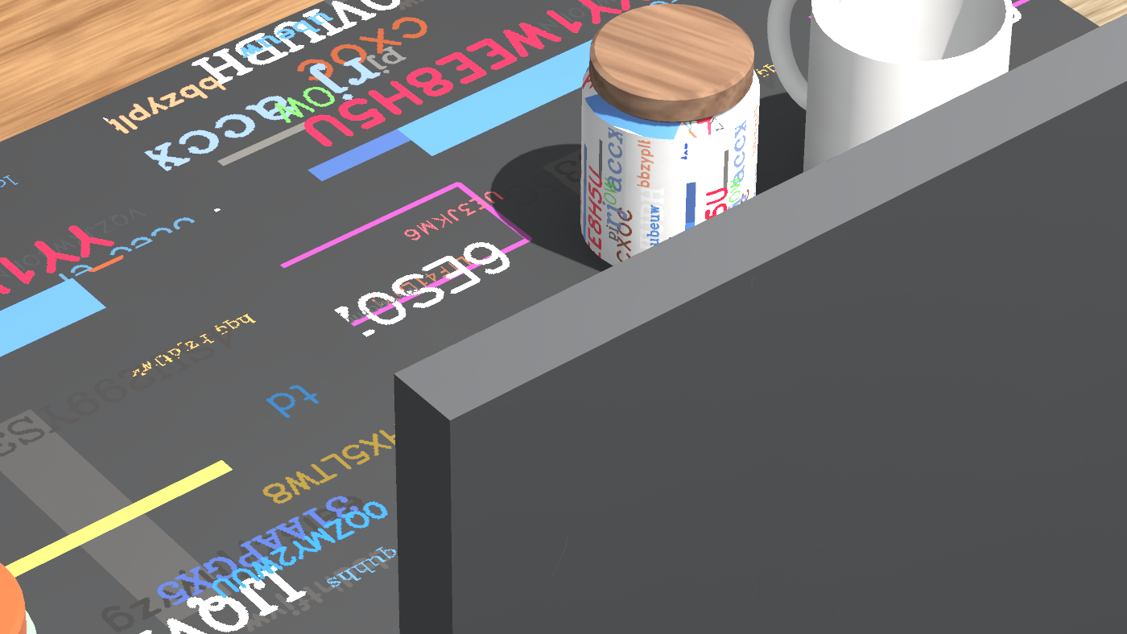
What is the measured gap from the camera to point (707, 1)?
2104 mm

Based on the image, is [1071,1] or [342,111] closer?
[342,111]

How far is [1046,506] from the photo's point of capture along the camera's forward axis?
1.133m

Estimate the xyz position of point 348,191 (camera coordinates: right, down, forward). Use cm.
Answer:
(-9.5, -5.5, 198.8)

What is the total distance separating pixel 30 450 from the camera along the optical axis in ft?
6.069

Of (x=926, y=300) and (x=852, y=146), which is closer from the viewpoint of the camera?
(x=926, y=300)

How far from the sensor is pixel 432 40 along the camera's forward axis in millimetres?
2078

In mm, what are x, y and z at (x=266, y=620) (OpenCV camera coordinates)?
(-117, 119, 1770)

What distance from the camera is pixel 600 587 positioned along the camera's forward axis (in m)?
1.029

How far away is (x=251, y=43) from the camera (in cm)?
207.5

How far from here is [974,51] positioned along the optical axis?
1.900 meters

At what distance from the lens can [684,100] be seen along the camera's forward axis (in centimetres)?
187.7

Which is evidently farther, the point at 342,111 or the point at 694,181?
the point at 342,111

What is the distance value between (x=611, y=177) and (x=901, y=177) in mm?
881

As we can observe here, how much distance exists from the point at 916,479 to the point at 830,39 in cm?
83.4

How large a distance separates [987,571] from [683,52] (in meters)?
0.790

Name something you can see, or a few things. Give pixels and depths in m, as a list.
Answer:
- jar [665,126]: 1.886 m

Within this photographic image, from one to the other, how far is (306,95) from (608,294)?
3.475 feet
